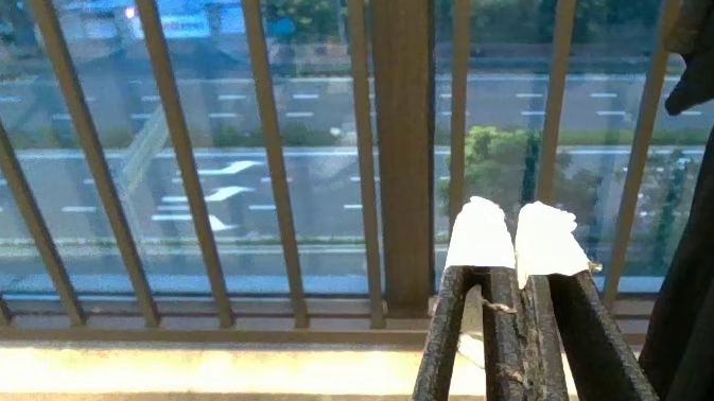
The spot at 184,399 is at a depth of 46.1 in.
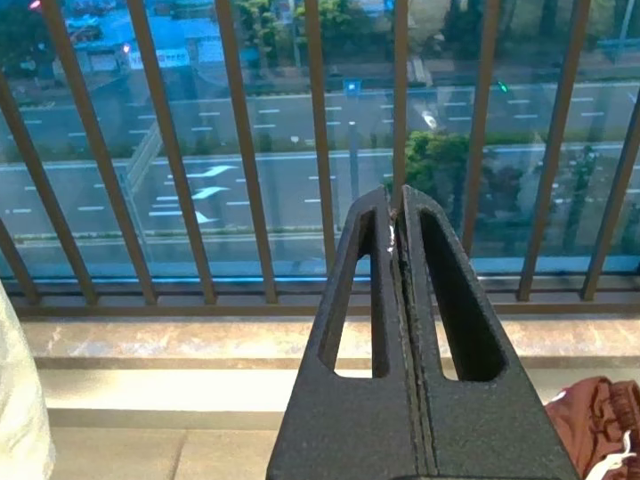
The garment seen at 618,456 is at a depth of 30.2 in.
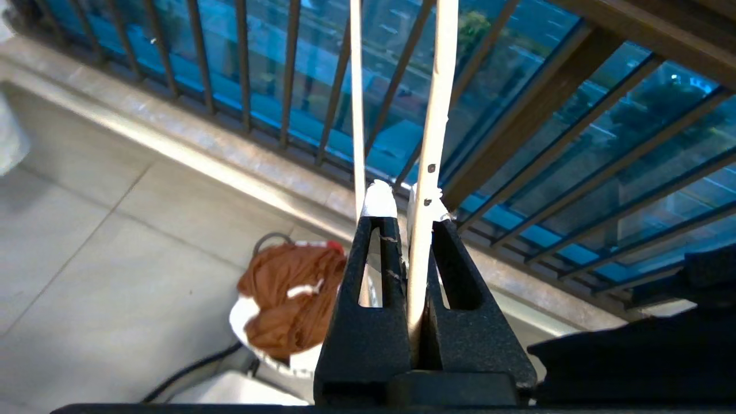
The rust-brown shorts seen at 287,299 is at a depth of 36.1 in.
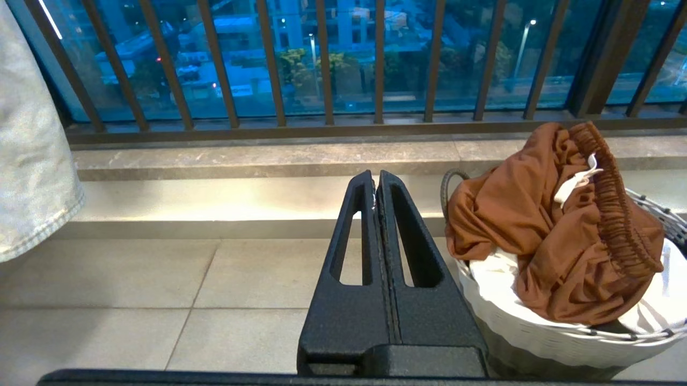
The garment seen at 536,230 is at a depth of 19.2 in.
